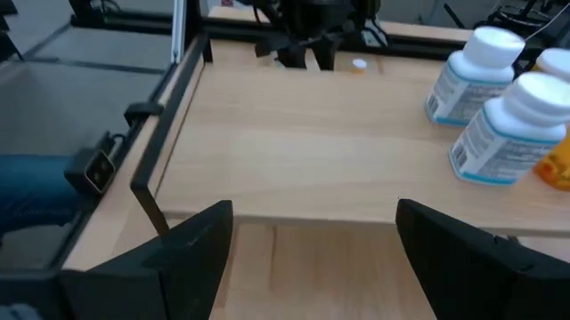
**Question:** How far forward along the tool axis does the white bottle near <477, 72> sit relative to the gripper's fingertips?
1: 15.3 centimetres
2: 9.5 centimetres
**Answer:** 1

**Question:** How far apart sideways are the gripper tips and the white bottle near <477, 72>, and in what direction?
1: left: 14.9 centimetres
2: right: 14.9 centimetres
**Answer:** 2

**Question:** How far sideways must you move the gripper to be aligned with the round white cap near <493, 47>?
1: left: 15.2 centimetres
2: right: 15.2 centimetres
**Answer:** 2

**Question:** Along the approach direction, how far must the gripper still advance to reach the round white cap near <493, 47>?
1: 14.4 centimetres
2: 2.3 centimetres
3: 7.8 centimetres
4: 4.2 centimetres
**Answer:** 1

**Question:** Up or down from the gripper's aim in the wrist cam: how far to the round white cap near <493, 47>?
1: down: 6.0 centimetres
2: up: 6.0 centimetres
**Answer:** 2

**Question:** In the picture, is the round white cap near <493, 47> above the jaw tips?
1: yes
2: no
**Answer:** 1

